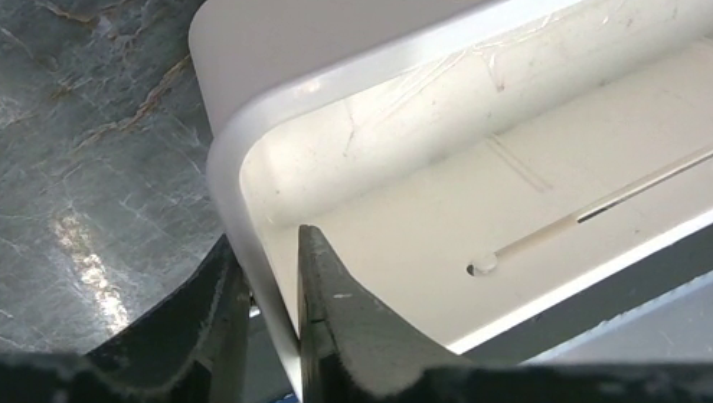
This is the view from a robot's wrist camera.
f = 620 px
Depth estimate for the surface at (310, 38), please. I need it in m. 0.11 m
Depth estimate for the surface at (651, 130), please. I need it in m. 0.20 m
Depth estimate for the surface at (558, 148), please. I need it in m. 0.20 m
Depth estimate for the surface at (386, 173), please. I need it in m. 0.20 m
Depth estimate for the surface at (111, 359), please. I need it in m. 0.07 m
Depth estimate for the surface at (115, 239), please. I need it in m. 0.17 m
